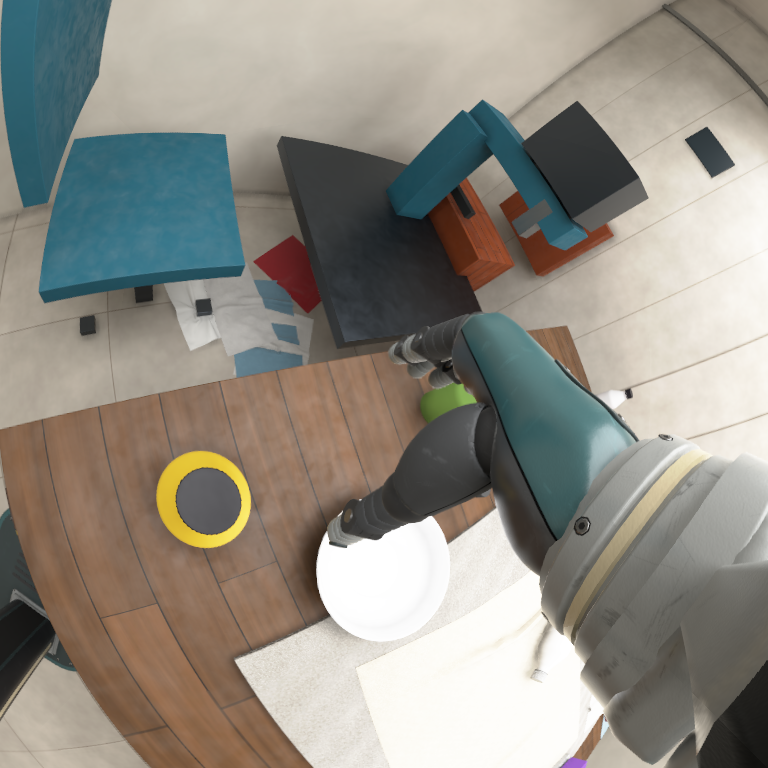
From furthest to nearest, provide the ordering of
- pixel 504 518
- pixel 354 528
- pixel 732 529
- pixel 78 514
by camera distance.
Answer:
pixel 78 514
pixel 354 528
pixel 504 518
pixel 732 529

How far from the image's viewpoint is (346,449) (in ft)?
1.71

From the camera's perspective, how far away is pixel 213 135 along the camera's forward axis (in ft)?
2.51

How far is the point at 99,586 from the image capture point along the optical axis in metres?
0.26

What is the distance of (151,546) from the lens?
32.1 cm

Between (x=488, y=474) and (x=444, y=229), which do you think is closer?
(x=488, y=474)

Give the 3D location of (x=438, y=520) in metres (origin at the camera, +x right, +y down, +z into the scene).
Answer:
(0.099, 0.249, 0.578)

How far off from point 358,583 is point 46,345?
1250 millimetres

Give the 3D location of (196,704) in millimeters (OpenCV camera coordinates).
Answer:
(-254, 435, 259)

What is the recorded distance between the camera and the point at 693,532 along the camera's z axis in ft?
0.11

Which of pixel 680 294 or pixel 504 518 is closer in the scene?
pixel 504 518

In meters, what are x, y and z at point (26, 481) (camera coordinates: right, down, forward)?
(-0.449, 0.122, 0.241)

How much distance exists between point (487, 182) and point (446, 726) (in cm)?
216.1

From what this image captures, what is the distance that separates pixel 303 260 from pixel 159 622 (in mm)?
1481

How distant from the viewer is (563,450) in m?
0.07

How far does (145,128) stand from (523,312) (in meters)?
1.89

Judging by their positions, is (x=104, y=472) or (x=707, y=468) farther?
(x=104, y=472)

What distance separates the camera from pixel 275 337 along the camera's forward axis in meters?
1.28

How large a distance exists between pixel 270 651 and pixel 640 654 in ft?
1.61

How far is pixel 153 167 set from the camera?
630 millimetres

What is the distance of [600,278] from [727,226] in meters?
0.66

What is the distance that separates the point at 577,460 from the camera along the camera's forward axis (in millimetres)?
67

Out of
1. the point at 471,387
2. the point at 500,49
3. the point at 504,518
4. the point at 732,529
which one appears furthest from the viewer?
the point at 500,49
